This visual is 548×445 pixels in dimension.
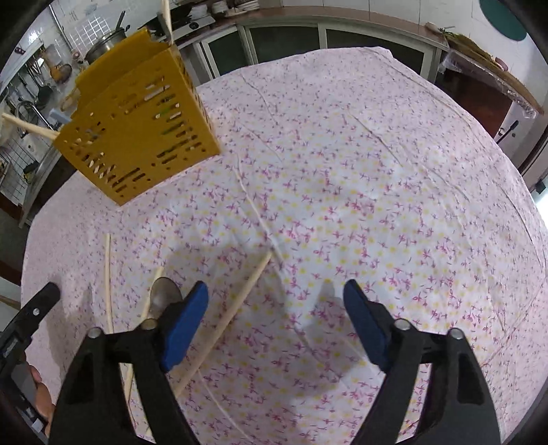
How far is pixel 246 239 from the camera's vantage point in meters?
0.165

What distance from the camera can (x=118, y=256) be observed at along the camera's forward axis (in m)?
0.181

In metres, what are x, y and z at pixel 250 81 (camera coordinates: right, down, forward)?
(-0.038, -0.224, 0.275)

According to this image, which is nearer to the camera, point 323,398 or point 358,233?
point 323,398

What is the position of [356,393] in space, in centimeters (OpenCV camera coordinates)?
(5.6, 11.6, 10.2)

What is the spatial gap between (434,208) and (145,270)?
0.269 m

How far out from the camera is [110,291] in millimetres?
165

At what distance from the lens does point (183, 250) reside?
171 mm

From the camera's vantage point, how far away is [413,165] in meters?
0.165

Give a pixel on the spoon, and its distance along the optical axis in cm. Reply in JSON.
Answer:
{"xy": [164, 294], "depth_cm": 14.9}

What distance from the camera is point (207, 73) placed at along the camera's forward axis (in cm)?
88.5

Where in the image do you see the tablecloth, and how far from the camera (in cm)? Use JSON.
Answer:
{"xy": [376, 170], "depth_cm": 16.9}

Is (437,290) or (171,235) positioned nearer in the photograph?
(437,290)

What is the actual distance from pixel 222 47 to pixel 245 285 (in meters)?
1.274

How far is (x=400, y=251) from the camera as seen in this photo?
0.138m

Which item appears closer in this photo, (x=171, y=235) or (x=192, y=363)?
(x=192, y=363)

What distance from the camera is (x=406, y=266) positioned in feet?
0.437

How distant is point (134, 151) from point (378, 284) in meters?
0.247

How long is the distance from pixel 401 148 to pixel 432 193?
58 millimetres
